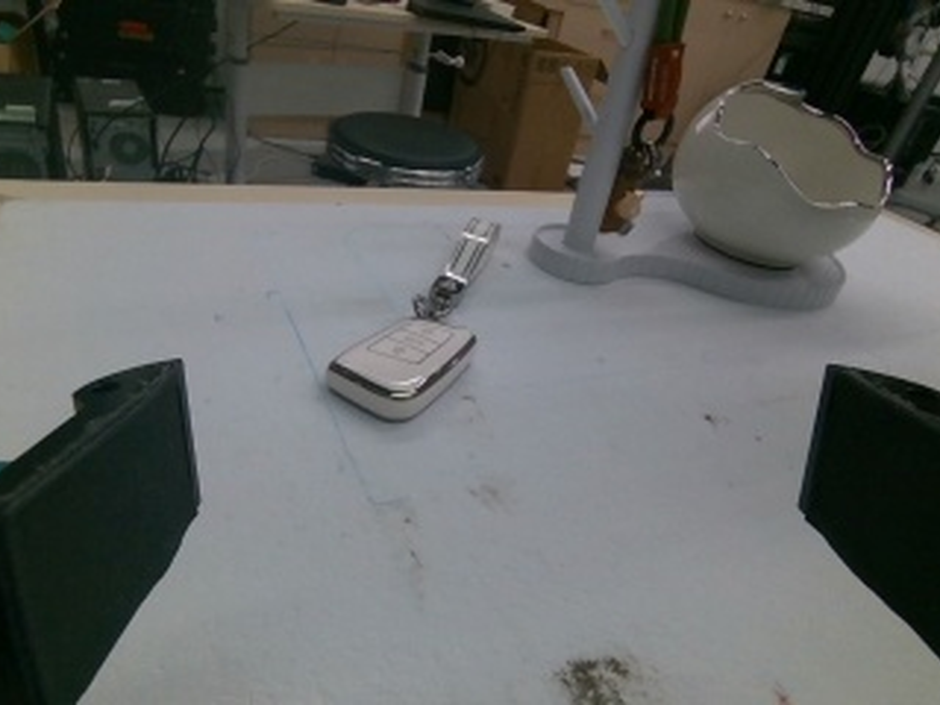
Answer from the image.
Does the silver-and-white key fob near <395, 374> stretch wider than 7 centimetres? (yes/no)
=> no
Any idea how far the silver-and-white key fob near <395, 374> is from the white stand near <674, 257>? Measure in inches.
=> 9.8 inches
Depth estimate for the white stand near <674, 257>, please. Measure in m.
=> 0.418 metres
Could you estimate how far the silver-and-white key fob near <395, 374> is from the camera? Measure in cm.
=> 25.5 centimetres
